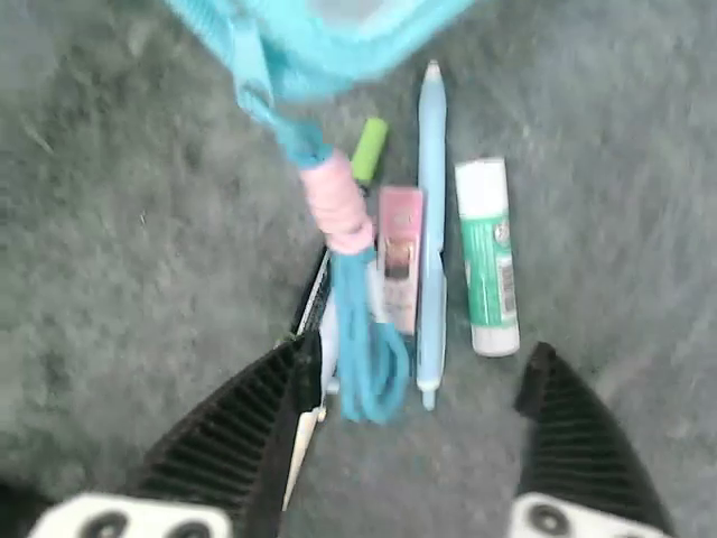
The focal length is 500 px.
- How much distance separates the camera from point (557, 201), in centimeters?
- Point (557, 201) sits about 22.0 cm away.
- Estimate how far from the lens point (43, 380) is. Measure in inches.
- Approximately 8.2 in.
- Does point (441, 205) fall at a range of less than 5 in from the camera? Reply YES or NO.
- NO.
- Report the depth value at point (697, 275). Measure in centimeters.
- The depth is 23.3 cm.
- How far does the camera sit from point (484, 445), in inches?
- 9.2 in from the camera.
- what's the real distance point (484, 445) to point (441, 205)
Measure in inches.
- My estimate is 4.5 in.
